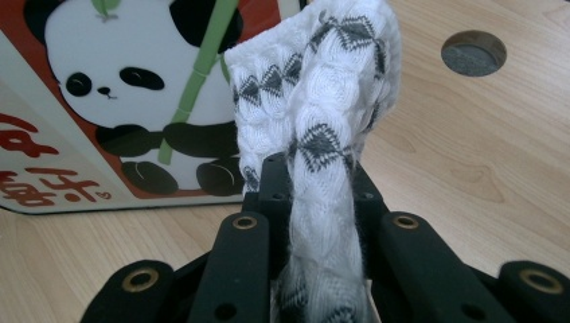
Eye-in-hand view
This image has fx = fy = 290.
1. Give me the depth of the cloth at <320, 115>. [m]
0.070
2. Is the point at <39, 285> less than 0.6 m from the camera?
yes
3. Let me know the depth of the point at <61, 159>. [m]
0.211
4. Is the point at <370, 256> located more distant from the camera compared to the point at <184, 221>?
no
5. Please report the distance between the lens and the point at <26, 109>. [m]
0.174
